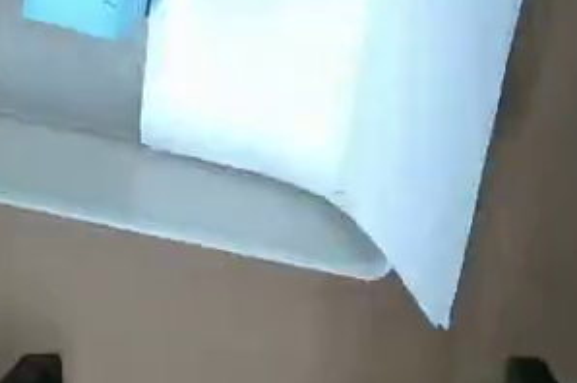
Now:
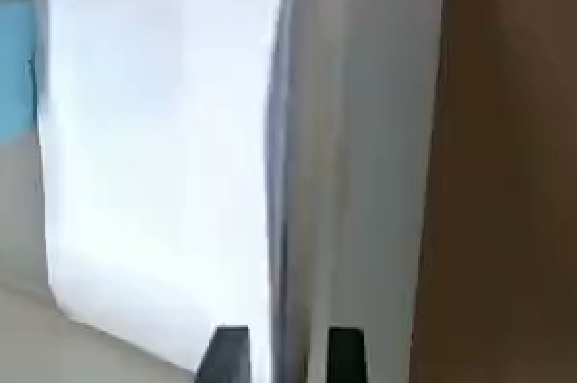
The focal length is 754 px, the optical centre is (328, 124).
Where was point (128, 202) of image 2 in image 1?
[214, 71]
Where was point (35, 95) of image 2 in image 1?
[150, 0]
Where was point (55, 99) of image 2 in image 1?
[166, 4]
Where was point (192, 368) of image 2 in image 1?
[248, 174]
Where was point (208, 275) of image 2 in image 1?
[266, 115]
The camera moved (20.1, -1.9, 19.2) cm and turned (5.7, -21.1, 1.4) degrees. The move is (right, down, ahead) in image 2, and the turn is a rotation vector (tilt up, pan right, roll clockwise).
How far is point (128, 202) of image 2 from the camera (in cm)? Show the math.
In image 1: (214, 71)
Lens distortion: small
With the camera's turn undone = (214, 71) rotated by (-5.7, 21.1, -1.4) degrees = (495, 146)
Shift in x = 495 - 128 = 367 px
Pixels from centre = 495 - 328 = 167 px
Depth = (focal length * move right - pixels from centre * move ahead) / shift = (754 * 20.1 - 167 * 19.2) / 367 = (15155.4 - 3206.4) / 367 = 11949 / 367 = 32.6 cm
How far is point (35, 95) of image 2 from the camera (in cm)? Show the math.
In image 1: (150, 0)
Lens distortion: small
With the camera's turn undone = (150, 0) rotated by (-5.7, 21.1, -1.4) degrees = (430, 79)
Shift in x = 430 - 35 = 395 px
Pixels from centre = 430 - 328 = 102 px
Depth = (focal length * move right - pixels from centre * move ahead) / shift = (754 * 20.1 - 102 * 19.2) / 395 = (15155.4 - 1958.4) / 395 = 13197 / 395 = 33.4 cm
